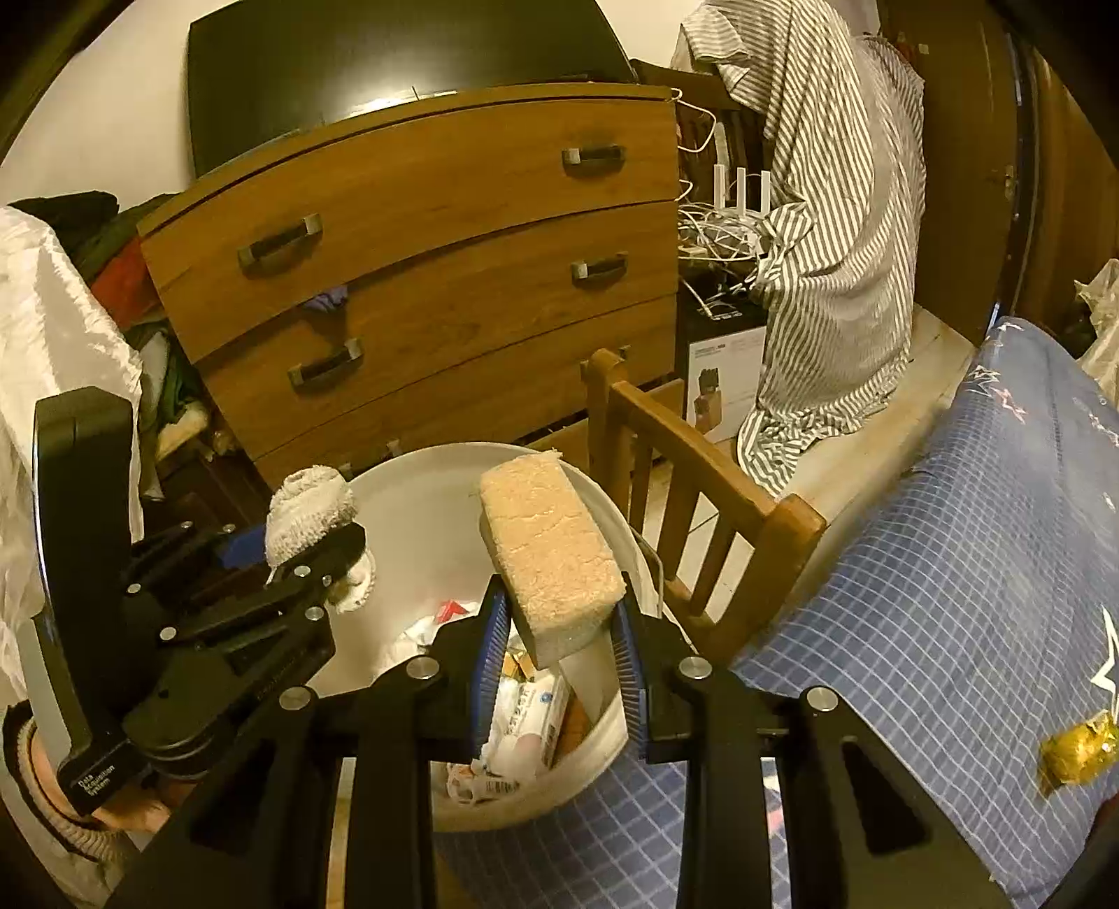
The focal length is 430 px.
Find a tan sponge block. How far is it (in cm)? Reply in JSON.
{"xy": [547, 556], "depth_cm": 10.7}
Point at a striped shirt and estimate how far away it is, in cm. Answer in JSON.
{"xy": [831, 210], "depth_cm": 75.1}
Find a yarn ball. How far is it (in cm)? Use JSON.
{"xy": [307, 512], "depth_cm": 16.1}
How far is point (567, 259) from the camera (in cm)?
58.5
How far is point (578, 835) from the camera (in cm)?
15.2
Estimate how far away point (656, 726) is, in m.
0.064
